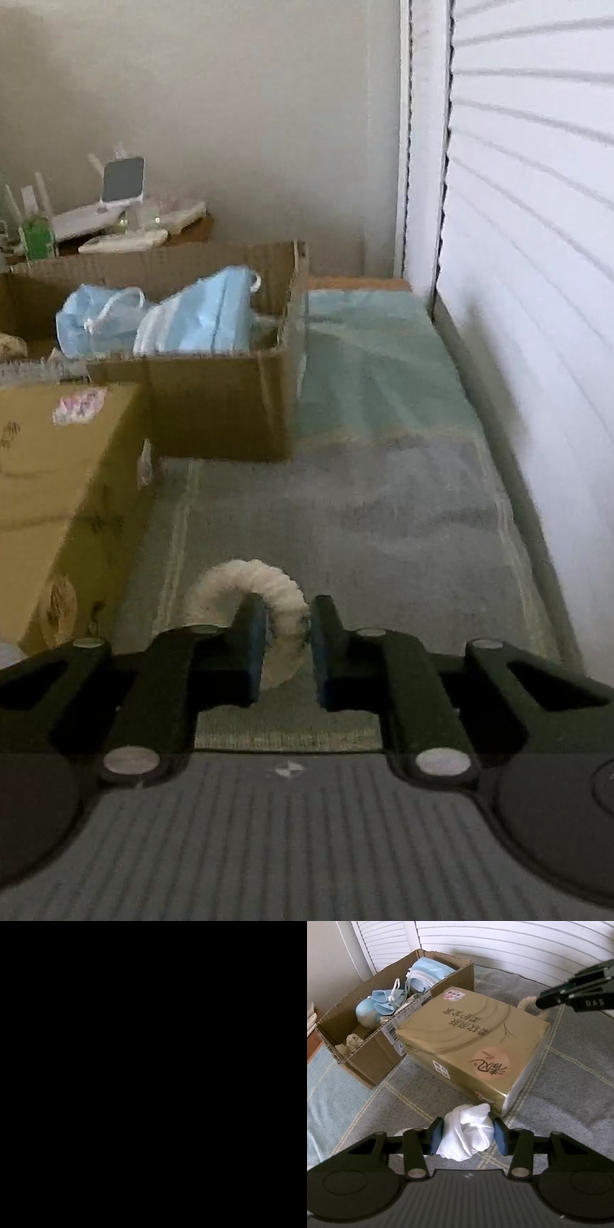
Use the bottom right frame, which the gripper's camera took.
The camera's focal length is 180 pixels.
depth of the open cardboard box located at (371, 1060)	18.3cm.
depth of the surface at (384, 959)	58.1cm.
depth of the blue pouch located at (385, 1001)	21.7cm.
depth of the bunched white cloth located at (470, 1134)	13.0cm.
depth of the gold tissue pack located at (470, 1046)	14.7cm.
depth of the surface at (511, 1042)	14.5cm.
